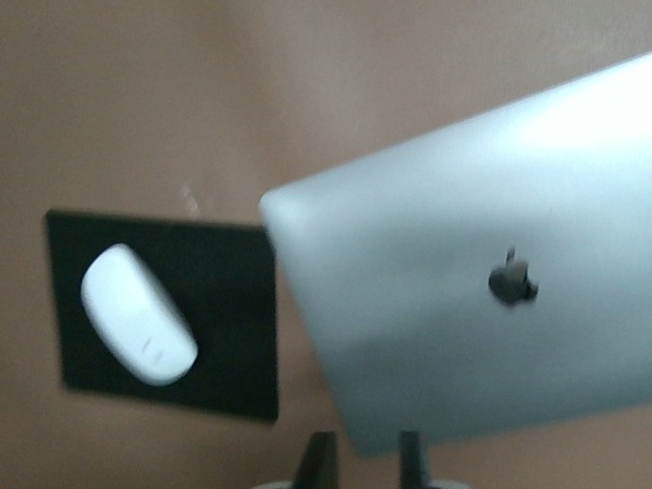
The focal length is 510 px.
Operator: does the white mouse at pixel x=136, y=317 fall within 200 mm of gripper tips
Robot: no
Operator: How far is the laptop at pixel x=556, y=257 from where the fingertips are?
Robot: around 205 mm
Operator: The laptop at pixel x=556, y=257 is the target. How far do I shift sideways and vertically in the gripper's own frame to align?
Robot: right 110 mm / up 56 mm
